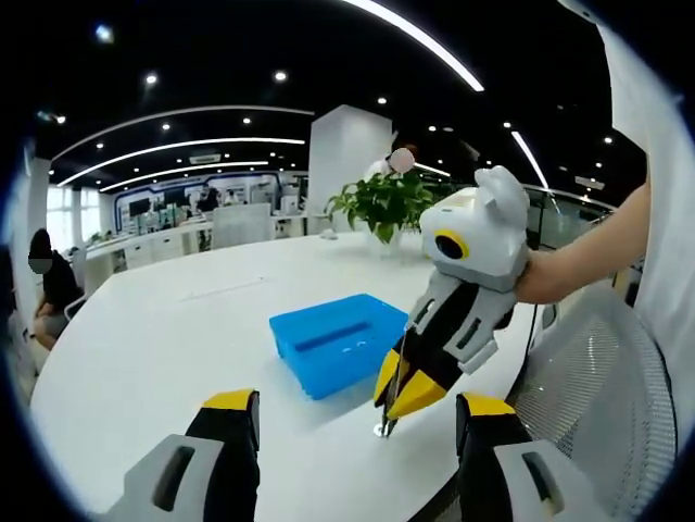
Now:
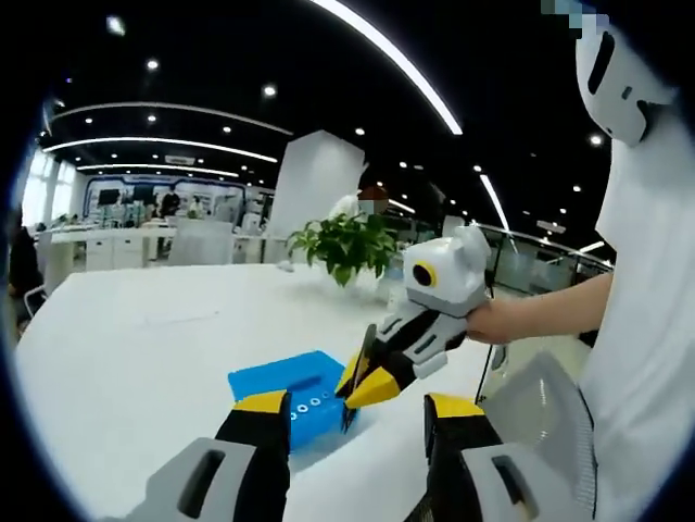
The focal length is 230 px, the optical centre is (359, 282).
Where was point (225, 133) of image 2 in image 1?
[245, 124]
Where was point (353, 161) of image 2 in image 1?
[381, 131]
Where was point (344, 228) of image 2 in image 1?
[381, 186]
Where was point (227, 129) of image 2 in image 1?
[247, 121]
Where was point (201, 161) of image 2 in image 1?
[227, 156]
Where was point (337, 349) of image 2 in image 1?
[384, 299]
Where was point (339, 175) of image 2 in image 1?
[369, 147]
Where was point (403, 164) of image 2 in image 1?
[432, 128]
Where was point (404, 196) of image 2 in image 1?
[440, 161]
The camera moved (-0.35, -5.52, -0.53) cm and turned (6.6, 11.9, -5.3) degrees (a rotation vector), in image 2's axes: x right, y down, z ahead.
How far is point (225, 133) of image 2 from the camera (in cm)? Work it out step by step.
Same point in image 1: (245, 124)
Lens distortion: too large to triangulate
Estimated depth: about 299.0 cm
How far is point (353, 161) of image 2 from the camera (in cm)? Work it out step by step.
Same point in image 1: (381, 131)
Lens distortion: too large to triangulate
Estimated depth: about 320.5 cm
